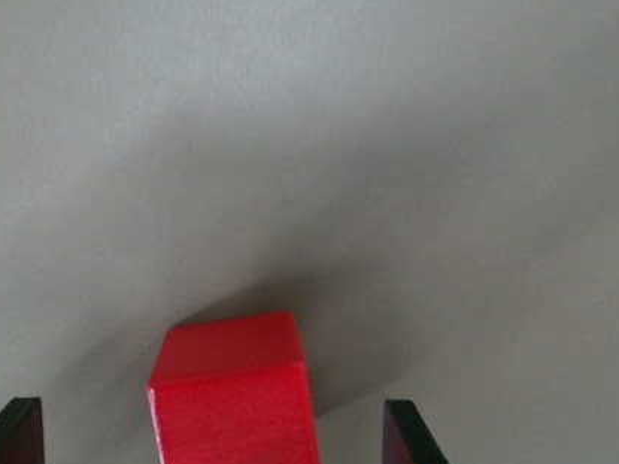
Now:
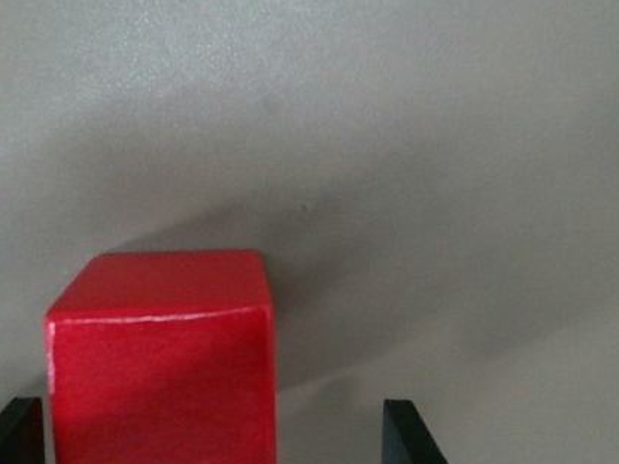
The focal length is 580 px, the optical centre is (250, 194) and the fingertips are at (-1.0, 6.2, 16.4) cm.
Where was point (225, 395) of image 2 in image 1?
[278, 428]
